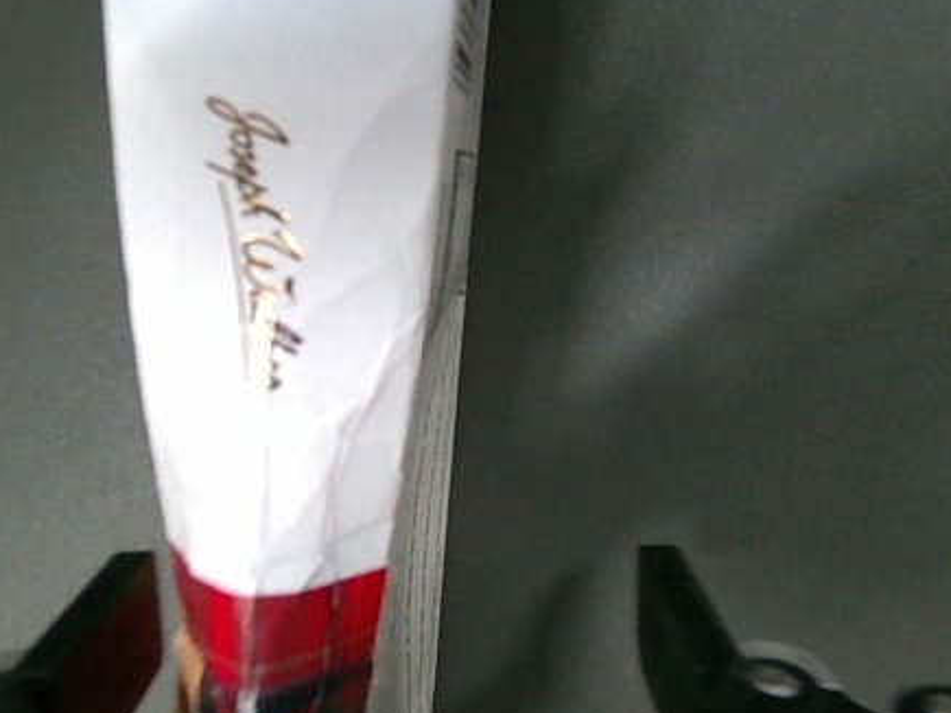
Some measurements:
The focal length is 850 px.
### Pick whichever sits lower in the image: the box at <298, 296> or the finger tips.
The finger tips.

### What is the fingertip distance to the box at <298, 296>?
9.1 centimeters.

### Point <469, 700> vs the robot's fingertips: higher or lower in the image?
Lower.

